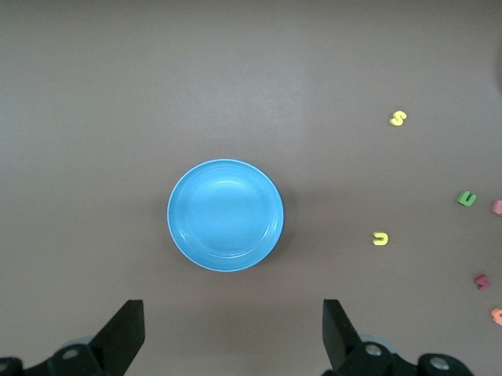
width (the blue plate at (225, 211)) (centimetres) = 19.7
